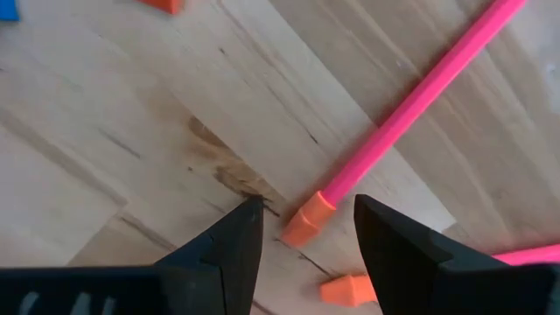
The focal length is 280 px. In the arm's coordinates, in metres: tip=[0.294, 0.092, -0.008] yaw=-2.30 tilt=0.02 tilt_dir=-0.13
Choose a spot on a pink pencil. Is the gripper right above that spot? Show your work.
Pink pencil: pixel (411, 104)
Where the gripper would land: (313, 205)
Gap right in the picture ≈ 0.034 m
Gap up in the picture ≈ 0.038 m
Picture right, in the arm's axes = (cos(yaw), sin(yaw)) = (cos(-2.30), sin(-2.30)) = (-0.666, -0.746)
Picture up, in the arm's axes = (-sin(yaw), cos(yaw)) = (0.746, -0.666)
Move = gap right × picture right + gap up × picture up = 0.034 × (-0.666, -0.746) + 0.038 × (0.746, -0.666) = (0.006, -0.051) m
Goal = tip + move = (0.294, 0.092) + (0.006, -0.051) = (0.300, 0.041) m
Length of the move = √(0.006² + (-0.051)²) = 0.051 m
Lined up (within 0.02 m)? 0.051 ≥ 0.02, so no
